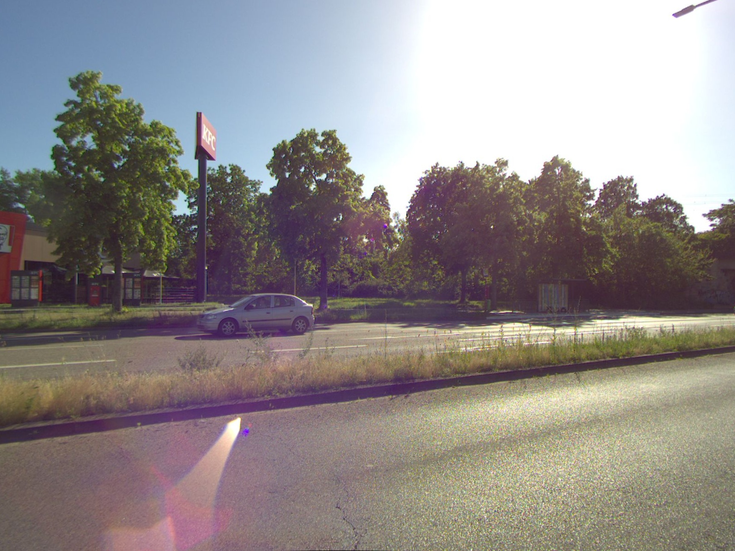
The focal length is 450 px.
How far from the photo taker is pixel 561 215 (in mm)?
41601

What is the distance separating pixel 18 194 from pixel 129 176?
49093 millimetres

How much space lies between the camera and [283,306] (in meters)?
15.7

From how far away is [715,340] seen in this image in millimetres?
12641

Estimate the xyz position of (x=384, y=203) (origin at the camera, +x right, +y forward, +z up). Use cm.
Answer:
(108, 3049, 468)

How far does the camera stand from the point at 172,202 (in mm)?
25256

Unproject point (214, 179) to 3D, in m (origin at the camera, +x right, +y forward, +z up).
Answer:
(-18.90, 55.02, 11.38)

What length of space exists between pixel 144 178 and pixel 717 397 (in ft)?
81.9

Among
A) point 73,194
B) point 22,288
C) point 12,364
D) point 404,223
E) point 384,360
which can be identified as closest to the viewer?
point 384,360

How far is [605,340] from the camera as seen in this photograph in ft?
34.0

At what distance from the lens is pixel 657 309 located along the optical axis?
1657 inches

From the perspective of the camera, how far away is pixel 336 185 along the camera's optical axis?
89.9 ft

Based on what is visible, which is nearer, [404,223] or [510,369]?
[510,369]

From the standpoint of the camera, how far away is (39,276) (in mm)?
28414

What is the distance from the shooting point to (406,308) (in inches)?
1242

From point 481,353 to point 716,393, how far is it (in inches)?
131

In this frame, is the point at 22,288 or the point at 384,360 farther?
the point at 22,288

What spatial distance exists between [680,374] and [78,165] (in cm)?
2381

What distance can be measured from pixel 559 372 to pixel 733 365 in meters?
4.55

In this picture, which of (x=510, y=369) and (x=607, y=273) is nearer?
(x=510, y=369)

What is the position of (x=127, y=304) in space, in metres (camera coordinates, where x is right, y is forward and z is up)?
(-14.64, 26.73, -1.67)

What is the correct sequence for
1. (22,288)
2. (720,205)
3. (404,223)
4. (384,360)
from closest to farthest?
(384,360), (22,288), (404,223), (720,205)

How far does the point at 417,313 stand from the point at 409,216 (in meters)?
19.5
